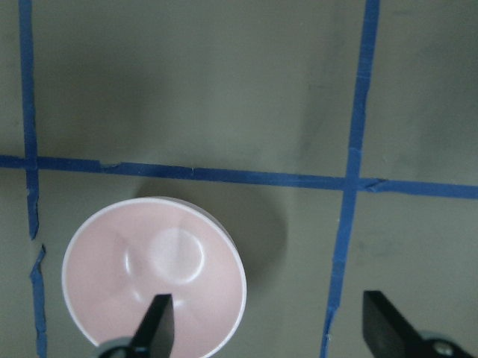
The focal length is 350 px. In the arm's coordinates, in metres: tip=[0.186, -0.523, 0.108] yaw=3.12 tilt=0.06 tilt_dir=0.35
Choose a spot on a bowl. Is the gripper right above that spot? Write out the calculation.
Bowl: pixel (143, 247)
Where the gripper would land: (264, 237)
Offset right in the image ≈ -0.094 m
Offset up in the image ≈ -0.006 m
Image right, in the arm's axes = (cos(yaw), sin(yaw)) = (cos(3.12), sin(3.12)) = (-1.000, 0.022)
Image up, in the arm's axes = (-sin(yaw), cos(yaw)) = (-0.022, -1.000)
Move = offset right × image right + offset up × image up = -0.094 × (-1.000, 0.022) + (-0.006) × (-0.022, -1.000) = (0.094, 0.004) m
Target = tip + move = (0.186, -0.523) + (0.094, 0.004) = (0.280, -0.519) m
Distance to move = √(0.094² + 0.004²) = 0.094 m
Lined up (within 0.02 m)? 0.094 ≥ 0.02, so no
